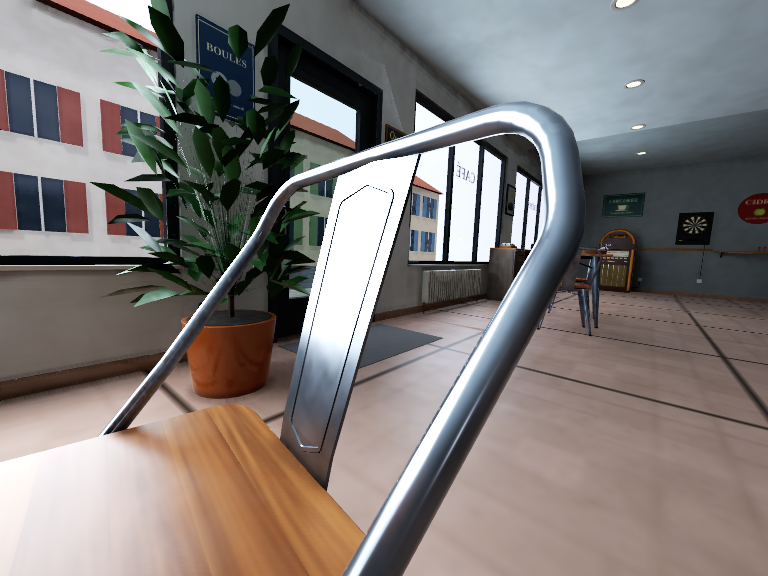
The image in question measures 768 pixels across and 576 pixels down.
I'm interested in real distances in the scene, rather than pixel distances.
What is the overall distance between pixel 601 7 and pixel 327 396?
12.086 ft

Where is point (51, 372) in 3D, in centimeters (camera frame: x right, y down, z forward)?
(-152.2, 38.7, 144.6)

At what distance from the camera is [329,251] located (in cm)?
39.4

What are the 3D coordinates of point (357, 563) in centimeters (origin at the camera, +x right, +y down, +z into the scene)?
(-1.1, 11.3, 13.0)

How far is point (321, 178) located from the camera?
1.446ft

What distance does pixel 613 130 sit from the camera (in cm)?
486.8

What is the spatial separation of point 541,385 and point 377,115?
101.15 inches

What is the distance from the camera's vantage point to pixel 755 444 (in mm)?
1229

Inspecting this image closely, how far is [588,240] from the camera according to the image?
319.51 inches

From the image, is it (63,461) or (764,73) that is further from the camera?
(764,73)

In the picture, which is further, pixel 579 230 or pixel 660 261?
pixel 660 261

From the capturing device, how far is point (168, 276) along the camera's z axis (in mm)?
1194

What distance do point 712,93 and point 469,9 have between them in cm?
335.2

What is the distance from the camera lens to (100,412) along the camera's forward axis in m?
1.273

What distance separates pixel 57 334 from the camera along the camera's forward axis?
1.451 meters

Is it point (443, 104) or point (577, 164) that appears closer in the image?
point (577, 164)

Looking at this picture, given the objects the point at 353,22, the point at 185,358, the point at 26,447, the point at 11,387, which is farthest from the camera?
the point at 353,22

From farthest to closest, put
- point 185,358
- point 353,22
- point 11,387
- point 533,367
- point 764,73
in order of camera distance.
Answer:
point 764,73, point 353,22, point 533,367, point 185,358, point 11,387

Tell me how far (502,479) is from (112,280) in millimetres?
1934

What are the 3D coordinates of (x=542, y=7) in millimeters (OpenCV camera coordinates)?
(1278, -2261, 2547)

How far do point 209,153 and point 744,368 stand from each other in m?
3.454

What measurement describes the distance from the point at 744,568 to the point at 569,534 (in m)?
0.365

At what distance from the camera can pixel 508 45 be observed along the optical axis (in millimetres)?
3018
